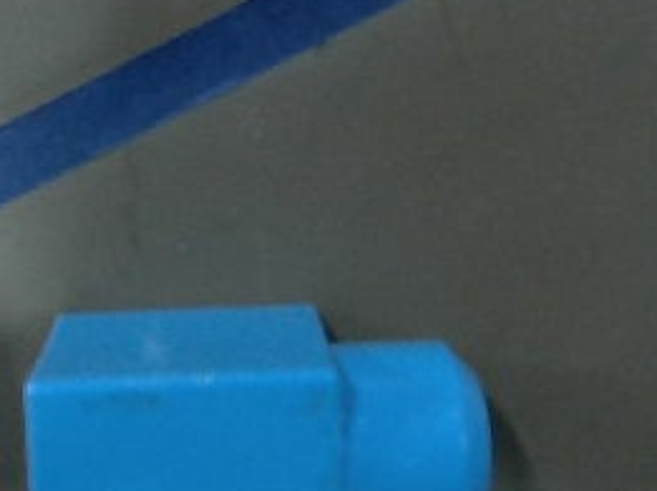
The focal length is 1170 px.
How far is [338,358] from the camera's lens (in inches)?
6.12

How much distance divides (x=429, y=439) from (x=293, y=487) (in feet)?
0.062

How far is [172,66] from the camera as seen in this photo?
0.161m

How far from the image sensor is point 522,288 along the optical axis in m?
0.173

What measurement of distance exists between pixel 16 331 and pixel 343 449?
53 mm

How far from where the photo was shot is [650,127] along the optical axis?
16.9 centimetres

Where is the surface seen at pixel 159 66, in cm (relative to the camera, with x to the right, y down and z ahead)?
(-2.4, -2.5, 16.1)

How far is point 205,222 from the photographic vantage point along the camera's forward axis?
0.167 metres

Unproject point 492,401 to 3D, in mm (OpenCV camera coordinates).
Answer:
(24, 23, 176)

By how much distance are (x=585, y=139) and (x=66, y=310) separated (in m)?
0.079

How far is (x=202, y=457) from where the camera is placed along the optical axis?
0.142m

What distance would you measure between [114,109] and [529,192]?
0.199ft

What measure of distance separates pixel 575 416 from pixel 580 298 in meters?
0.018

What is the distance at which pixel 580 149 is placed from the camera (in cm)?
16.9

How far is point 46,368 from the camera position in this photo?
0.144m

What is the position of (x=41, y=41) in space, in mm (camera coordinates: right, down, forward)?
(-40, -28, 159)

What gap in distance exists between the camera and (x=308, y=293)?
0.170 meters
